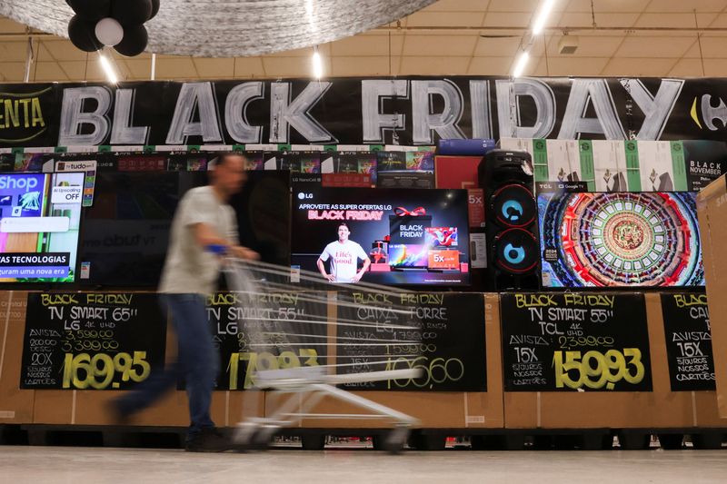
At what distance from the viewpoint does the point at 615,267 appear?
4.39 meters

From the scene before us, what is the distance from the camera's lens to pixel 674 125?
526 centimetres

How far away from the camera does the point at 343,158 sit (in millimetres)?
5047

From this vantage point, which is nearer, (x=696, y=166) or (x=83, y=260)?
(x=83, y=260)

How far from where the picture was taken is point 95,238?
4234mm

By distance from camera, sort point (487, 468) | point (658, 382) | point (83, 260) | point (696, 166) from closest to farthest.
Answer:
point (487, 468) < point (658, 382) < point (83, 260) < point (696, 166)

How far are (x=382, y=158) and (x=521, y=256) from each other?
5.14 ft

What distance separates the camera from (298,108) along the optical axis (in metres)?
5.25

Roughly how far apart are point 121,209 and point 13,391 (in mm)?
1350

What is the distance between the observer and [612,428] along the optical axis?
3441 mm

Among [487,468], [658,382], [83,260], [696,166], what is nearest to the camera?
[487,468]

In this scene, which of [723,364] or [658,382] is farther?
[658,382]

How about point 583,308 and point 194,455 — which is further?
point 583,308

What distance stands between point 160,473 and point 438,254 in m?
2.73

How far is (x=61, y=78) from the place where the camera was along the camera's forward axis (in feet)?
27.9

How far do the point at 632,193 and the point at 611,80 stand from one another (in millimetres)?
1320

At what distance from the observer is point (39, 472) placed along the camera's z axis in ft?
6.00

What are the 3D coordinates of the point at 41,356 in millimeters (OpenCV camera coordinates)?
(-1881, 669, 3609)

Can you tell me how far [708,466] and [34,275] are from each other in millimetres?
4066

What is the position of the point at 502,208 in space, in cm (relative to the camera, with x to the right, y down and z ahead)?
(92, -22, 405)

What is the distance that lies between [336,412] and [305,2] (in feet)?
8.48

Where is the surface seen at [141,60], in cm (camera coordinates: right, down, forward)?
(-281, -230, 782)

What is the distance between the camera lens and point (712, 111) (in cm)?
531
